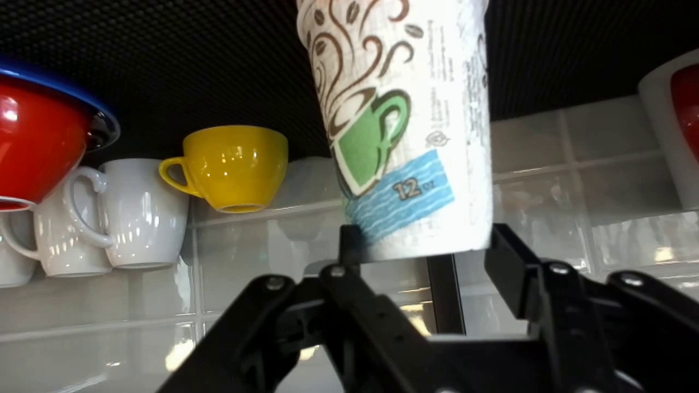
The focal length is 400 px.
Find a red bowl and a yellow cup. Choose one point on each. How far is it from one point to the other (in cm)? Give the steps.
Red bowl: at (38, 137), depth ≈ 21.2 cm
Yellow cup: at (235, 169), depth ≈ 33.4 cm
Difference across the image ≈ 6.9 cm
Depth difference = 33.4 − 21.2 = 12.2 cm
Total distance = √(difference across the image² + depth difference²) = √(6.9² + 12.2²) = 14.0 cm
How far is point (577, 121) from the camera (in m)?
0.373
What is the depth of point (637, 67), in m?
0.303
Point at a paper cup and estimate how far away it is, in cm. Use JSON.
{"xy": [409, 131], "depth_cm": 14.1}
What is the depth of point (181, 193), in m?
0.413
